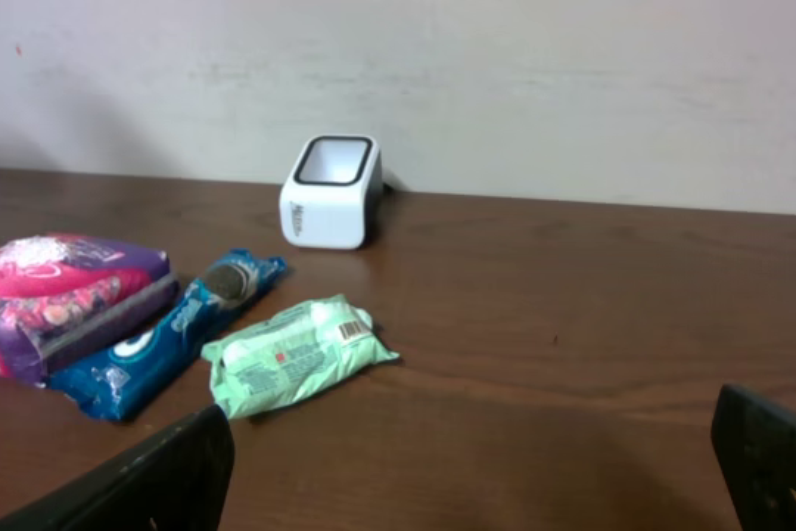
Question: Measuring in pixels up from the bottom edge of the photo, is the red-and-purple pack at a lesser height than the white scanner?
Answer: Yes

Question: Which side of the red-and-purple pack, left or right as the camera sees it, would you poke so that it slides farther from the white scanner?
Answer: Right

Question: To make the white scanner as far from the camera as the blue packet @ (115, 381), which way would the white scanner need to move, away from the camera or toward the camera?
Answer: Toward the camera

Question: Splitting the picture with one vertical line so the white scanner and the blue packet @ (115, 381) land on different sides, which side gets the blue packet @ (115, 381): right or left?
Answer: Left

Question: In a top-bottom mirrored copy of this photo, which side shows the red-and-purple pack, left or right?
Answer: Left

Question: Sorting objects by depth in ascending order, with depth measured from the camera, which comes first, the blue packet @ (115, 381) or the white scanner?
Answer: The blue packet

